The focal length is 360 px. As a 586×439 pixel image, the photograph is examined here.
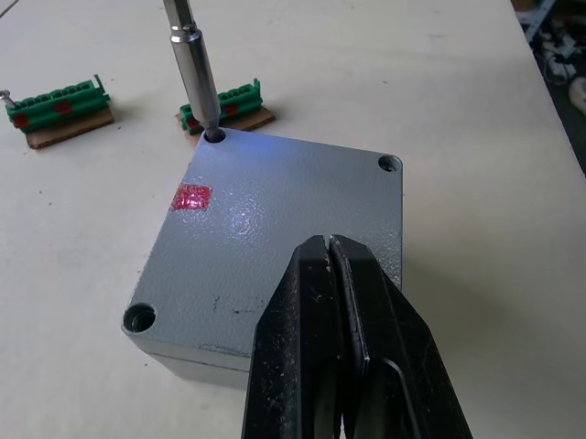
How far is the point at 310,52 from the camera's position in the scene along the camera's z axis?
0.826 feet

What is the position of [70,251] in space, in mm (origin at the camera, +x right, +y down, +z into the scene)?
(-100, 15, 160)

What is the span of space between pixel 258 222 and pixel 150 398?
0.258 feet

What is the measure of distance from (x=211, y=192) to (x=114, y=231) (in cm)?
7.8

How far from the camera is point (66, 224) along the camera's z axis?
0.168 meters

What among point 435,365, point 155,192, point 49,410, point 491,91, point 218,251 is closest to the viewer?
point 435,365

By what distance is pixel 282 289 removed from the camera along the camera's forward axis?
8.0 centimetres

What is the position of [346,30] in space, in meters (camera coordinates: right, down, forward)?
(0.039, -0.141, 0.270)

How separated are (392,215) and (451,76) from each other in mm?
184

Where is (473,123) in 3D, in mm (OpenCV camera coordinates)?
(111, -59, 221)

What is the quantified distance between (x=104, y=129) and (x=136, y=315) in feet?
0.493

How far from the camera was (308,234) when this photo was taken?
0.345ft

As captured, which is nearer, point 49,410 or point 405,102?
point 49,410

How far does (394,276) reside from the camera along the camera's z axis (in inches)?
3.86

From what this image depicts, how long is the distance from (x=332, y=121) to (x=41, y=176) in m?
0.160

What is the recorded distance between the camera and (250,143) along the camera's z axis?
13.0 centimetres

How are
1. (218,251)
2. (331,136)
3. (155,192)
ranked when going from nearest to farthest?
1. (218,251)
2. (155,192)
3. (331,136)

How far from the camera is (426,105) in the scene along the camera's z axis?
228 millimetres

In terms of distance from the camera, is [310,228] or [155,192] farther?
[155,192]

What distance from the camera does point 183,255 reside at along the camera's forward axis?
0.339ft

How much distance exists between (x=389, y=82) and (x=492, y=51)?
0.095 meters

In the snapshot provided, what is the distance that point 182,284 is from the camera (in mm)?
99
